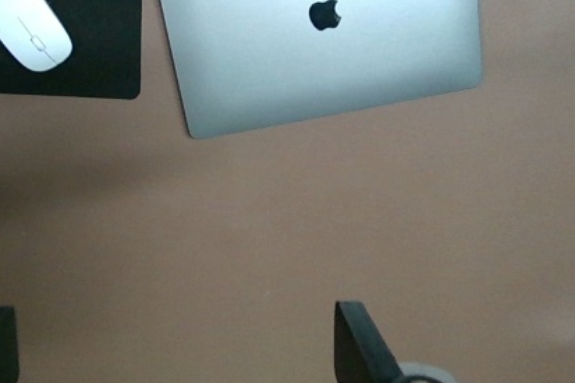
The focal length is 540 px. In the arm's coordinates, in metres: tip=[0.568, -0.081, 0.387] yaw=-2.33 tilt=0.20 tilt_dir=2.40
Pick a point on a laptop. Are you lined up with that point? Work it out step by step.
Laptop: at (325, 4)
Where the gripper would land: (200, 63)
Offset right in the picture ~ 0.122 m
Offset up in the picture ~ 0.054 m
Picture right, in the arm's axes = (cos(yaw), sin(yaw)) = (cos(-2.33), sin(-2.33)) = (-0.688, -0.725)
Picture up, in the arm's axes = (-sin(yaw), cos(yaw)) = (0.725, -0.688)
Move = offset right * picture right + offset up * picture up = 0.122 * (-0.688, -0.725) + 0.054 * (0.725, -0.688) = (-0.045, -0.126) m
Goal = tip + move = (0.568, -0.081) + (-0.045, -0.126) = (0.523, -0.207) m
Length of the move = sqrt((-0.045)**2 + (-0.126)**2) = 0.134 m
Lined up (within 0.02 m)? 0.134 >= 0.02, so no
